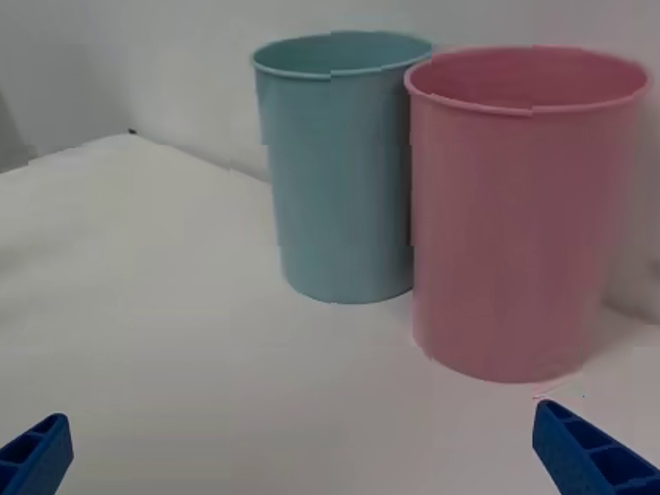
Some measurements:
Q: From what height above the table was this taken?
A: 0.342 meters
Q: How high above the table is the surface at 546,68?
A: 0.206 meters
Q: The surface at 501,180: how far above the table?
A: 0.171 meters
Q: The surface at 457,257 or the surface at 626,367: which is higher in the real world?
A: the surface at 457,257
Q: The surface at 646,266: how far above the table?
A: 0.049 meters
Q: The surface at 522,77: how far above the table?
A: 0.199 meters
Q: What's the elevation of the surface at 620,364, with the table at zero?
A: 0.000 meters
